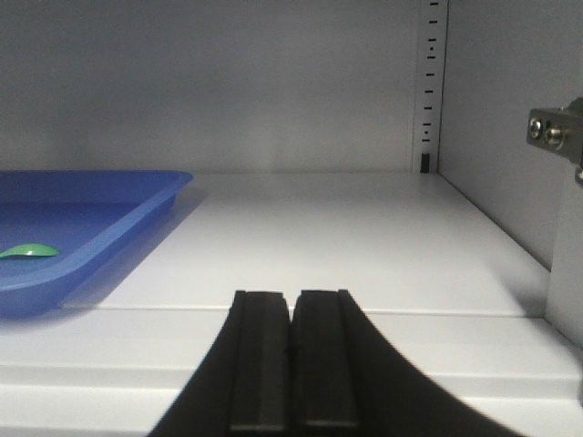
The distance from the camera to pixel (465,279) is 28.3 cm.
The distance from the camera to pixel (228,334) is 9.7 cm.
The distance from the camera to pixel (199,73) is 57.1 cm.
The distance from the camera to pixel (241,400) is 7.7 cm.
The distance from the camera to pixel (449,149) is 52.3 cm.
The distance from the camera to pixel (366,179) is 54.4 cm.
